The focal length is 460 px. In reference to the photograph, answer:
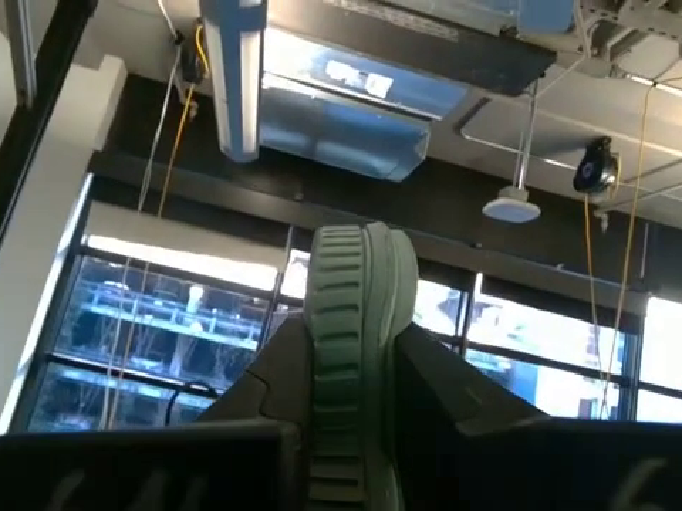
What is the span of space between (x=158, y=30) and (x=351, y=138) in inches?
66.21

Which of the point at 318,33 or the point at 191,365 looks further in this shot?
the point at 191,365

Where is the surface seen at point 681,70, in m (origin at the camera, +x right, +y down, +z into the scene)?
(1.856, -1.016, 2.629)

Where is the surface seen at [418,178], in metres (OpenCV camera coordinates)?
(0.681, -0.688, 4.137)

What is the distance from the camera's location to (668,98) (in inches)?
112.68

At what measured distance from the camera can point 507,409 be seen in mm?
65

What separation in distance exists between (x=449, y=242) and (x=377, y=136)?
1.277 meters

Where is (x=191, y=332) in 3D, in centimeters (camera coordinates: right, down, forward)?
(-127.0, 65.5, 379.4)

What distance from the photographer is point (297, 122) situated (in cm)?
333.4

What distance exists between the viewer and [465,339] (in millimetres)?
4166

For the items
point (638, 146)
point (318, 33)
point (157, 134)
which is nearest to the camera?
point (318, 33)

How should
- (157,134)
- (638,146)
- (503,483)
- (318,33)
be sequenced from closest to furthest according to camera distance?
(503,483)
(318,33)
(638,146)
(157,134)

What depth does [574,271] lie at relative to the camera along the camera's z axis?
4183 mm

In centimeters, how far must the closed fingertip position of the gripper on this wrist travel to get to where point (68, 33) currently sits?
73.7

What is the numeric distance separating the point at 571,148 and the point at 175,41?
3135 millimetres

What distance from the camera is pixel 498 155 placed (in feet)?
12.968

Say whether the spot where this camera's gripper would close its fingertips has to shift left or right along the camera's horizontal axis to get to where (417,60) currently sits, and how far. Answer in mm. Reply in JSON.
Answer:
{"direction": "right", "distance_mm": 372}

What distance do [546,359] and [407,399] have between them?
15.017ft

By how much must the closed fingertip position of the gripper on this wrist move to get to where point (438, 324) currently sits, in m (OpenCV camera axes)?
(0.864, 0.600, 4.077)

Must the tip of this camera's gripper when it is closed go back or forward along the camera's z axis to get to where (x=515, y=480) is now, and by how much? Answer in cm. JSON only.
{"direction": "back", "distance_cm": 5.6}

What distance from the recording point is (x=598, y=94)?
2.953m

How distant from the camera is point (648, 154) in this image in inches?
133.73

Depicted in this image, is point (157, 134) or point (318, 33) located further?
point (157, 134)

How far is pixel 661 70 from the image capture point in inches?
104.64

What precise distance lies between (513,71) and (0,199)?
2.261m

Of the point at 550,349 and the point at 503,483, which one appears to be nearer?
the point at 503,483

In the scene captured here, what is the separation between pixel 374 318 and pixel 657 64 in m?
3.245
